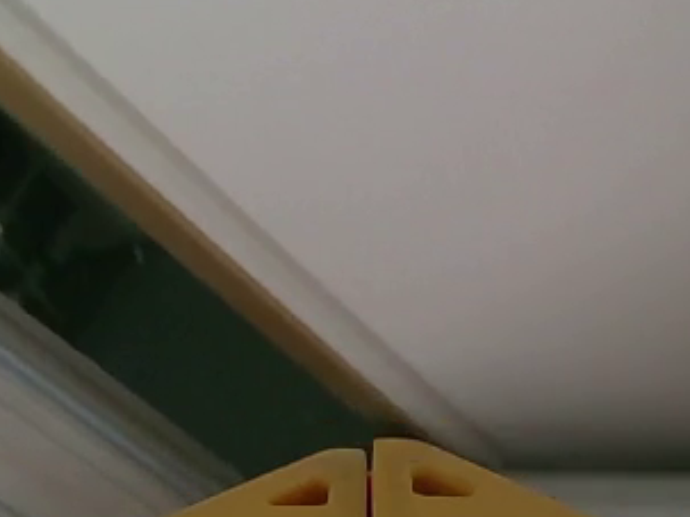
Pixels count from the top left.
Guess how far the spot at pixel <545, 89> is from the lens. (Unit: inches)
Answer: I'd estimate 19 inches.
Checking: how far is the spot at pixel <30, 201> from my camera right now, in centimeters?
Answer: The camera is 394 centimeters from the spot at pixel <30, 201>.
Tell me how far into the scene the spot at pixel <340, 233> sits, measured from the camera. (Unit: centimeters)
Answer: Around 68 centimeters.
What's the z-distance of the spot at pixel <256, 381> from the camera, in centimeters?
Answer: 267 centimeters from the camera.
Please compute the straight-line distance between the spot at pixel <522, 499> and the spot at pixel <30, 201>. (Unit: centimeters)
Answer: They're about 411 centimeters apart.
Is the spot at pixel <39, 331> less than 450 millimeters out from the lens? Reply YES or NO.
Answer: NO
